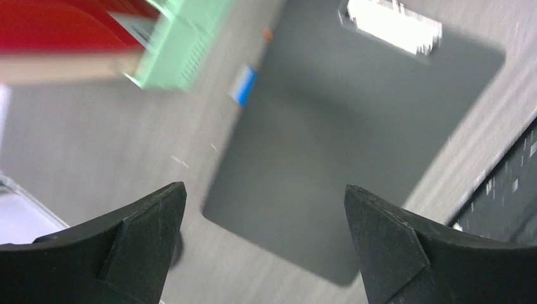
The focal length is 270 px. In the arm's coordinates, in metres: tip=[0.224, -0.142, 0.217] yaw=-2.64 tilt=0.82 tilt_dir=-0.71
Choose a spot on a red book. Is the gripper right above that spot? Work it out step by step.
Red book: pixel (69, 26)
Spot straight below the gripper: (320, 150)
Gap right in the image ≈ -0.201 m
Gap up in the image ≈ 0.118 m
Image right, in the arm's axes = (cos(yaw), sin(yaw)) = (cos(-2.64), sin(-2.64)) = (-0.877, -0.481)
Image up, in the arm's axes = (-sin(yaw), cos(yaw)) = (0.481, -0.877)
Move = gap right × image right + gap up × image up = -0.201 × (-0.877, -0.481) + 0.118 × (0.481, -0.877) = (0.233, -0.007) m
Goal = tip + move = (0.224, -0.142) + (0.233, -0.007) = (0.457, -0.149) m
Length of the move = √(0.233² + (-0.007)²) = 0.233 m
Lined up (within 0.02 m)? 0.233 ≥ 0.02, so no
